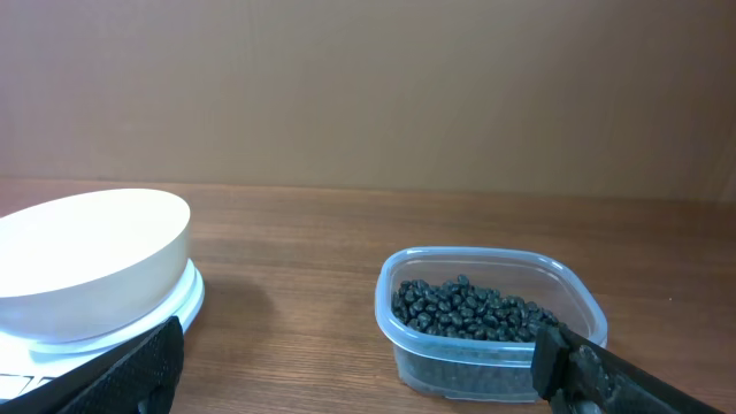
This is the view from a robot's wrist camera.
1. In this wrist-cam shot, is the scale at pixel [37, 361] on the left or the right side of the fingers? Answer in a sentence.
To grasp the scale at pixel [37, 361], the jaws have to slide left.
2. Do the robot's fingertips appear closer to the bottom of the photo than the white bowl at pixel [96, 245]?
Yes.
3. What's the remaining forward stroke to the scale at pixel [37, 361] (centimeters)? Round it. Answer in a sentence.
Looking down the gripper's axis, the fingertips are behind the scale at pixel [37, 361] by 13 centimeters.
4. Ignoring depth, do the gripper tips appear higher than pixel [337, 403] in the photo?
Yes.
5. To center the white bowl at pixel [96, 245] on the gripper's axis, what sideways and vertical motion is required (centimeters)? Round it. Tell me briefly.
It's 27 centimeters to the left and 12 centimeters down.
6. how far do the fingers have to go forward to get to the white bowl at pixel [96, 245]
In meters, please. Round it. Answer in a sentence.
Along the tool axis, the white bowl at pixel [96, 245] sits beyond the tool tip by 0.24 meters.
